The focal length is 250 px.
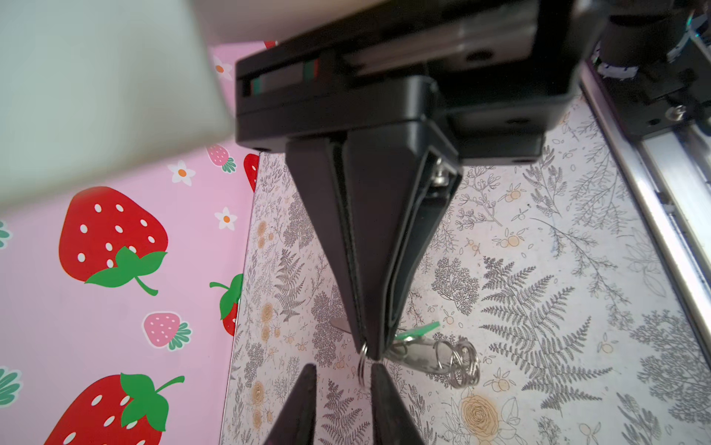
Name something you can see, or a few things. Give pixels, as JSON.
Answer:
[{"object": "green oval tag", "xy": [417, 331]}]

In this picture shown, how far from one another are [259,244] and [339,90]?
2.087ft

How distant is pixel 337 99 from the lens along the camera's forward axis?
6.5 cm

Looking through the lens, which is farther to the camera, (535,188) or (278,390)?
(278,390)

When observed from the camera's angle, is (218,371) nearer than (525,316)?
No

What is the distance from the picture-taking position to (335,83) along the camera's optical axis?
0.217 ft

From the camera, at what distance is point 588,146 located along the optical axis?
29.1cm

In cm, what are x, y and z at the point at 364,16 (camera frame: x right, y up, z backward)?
(0.5, 5.0, -6.1)

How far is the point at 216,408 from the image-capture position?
0.573 meters

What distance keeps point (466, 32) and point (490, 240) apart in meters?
0.321

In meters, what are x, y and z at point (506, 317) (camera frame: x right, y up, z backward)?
(0.191, -0.092, -0.292)

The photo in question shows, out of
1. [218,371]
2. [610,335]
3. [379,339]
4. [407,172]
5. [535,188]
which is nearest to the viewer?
[407,172]

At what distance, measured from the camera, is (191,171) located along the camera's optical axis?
25.60 inches

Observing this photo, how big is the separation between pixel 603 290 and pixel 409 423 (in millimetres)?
310

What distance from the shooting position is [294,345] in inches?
18.98

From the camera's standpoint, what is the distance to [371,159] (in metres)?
0.064

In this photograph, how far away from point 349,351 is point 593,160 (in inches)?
15.68

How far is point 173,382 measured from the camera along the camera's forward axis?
524mm
